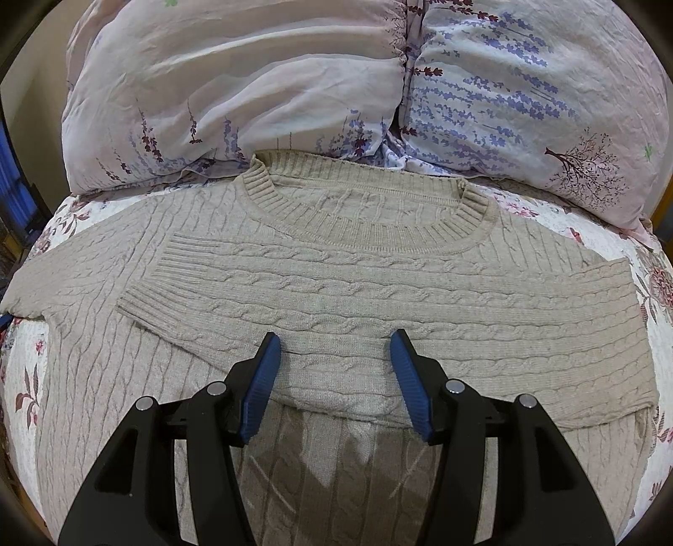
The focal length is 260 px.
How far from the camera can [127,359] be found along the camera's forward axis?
0.113 metres

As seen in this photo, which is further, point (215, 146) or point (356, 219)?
point (215, 146)

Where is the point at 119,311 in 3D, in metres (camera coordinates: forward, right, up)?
(0.133, -0.151, -0.026)

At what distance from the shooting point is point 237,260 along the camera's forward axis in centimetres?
15.7

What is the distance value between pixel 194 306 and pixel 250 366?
7.2 centimetres

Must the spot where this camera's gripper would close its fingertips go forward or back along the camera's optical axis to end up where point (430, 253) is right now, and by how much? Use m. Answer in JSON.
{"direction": "forward", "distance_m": 0.028}

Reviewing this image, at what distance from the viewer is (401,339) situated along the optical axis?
107 millimetres

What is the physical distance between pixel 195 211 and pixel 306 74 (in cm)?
14.4

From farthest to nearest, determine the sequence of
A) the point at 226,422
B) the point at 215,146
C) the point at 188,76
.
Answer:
the point at 215,146 → the point at 188,76 → the point at 226,422

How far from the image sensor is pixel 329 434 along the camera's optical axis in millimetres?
96

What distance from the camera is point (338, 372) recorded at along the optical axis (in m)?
0.114

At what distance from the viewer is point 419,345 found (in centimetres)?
12.1

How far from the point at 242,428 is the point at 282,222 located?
0.464 ft

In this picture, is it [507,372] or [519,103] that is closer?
[507,372]

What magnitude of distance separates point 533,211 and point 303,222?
0.718ft

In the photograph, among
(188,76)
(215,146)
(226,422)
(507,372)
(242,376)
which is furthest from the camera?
(215,146)

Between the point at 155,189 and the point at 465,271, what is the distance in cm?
32.3

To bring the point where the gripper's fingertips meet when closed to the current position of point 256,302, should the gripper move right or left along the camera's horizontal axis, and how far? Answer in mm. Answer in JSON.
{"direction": "left", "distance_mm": 45}

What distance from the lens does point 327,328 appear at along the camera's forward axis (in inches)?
5.05

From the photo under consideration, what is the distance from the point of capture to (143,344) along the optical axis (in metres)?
0.120

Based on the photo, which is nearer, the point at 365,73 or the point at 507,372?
the point at 507,372

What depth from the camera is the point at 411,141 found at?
22.3 cm

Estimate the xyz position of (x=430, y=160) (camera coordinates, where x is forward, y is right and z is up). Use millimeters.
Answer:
(221, 90, 109)

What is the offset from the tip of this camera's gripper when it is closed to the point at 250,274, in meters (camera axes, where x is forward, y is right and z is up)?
(0.021, -0.052, 0.036)

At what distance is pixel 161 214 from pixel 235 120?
0.346 feet

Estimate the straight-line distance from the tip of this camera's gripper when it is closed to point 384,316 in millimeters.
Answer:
28

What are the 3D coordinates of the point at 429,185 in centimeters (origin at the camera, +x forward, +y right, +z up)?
(19.7, 7.8, 7.3)
